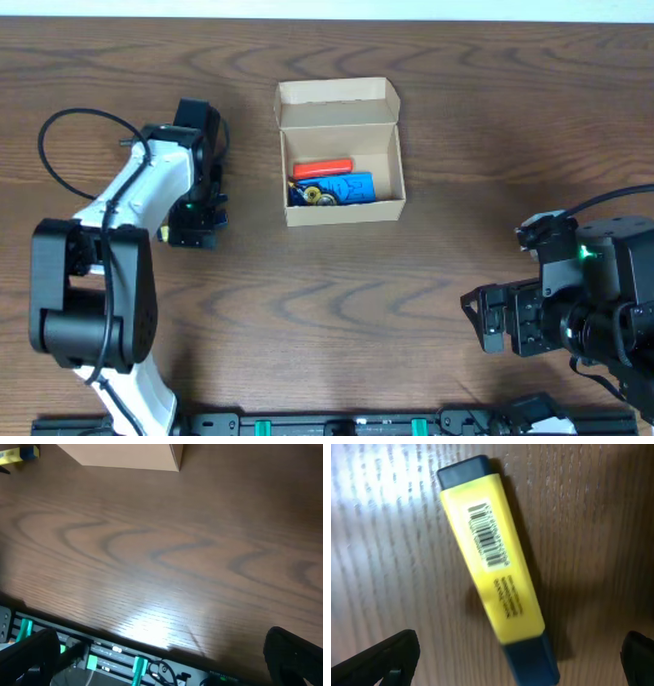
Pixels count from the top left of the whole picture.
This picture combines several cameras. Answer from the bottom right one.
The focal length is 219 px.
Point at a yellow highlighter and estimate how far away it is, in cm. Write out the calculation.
Location: (493, 572)
Endpoints: (474, 583), (527, 567)
Span in pixels = sqrt((527 - 474)^2 + (583 - 567)^2) = 55 px
Actual span ≈ 2.4 cm
Distance = focal length * actual span / span in pixels = 219 * 2.4 / 55 = 9.6 cm
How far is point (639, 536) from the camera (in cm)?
10.2
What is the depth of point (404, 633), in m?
0.087
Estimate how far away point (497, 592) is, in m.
0.097
